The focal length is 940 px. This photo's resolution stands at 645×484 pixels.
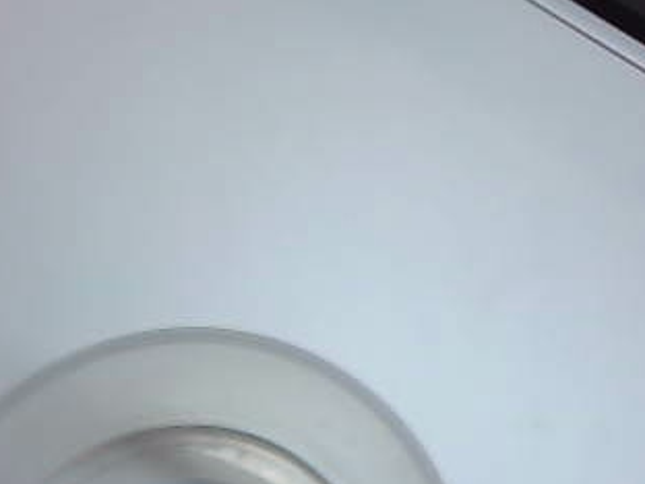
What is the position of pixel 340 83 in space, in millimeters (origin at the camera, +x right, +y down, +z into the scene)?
(8, -71, 433)

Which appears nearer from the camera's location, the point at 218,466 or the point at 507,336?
the point at 218,466

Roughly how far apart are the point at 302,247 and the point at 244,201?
0.031 metres

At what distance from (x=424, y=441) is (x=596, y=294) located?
10.4cm

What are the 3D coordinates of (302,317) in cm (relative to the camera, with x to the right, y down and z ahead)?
(-0.8, 3.0, 37.3)

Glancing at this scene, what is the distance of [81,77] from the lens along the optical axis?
0.414 meters

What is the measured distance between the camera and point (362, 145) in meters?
0.418

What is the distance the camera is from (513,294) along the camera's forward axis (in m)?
0.391

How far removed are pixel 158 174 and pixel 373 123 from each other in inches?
3.87

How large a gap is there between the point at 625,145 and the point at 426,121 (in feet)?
0.309

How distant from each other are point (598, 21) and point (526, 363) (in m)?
0.192

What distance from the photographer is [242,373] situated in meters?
0.358

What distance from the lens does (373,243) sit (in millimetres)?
394

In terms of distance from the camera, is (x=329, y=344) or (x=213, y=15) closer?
(x=329, y=344)

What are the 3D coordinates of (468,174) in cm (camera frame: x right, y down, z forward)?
(6.5, -3.0, 41.8)

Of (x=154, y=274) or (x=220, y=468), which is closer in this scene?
(x=220, y=468)

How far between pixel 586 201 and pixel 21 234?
240 mm

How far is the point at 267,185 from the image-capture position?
15.77 inches

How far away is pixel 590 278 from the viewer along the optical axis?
0.400 m

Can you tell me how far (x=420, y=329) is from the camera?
0.377m

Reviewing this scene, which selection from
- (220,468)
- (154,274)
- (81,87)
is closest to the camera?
(220,468)

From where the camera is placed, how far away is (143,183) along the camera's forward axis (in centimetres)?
39.3

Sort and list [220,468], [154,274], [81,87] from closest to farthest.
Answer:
[220,468]
[154,274]
[81,87]
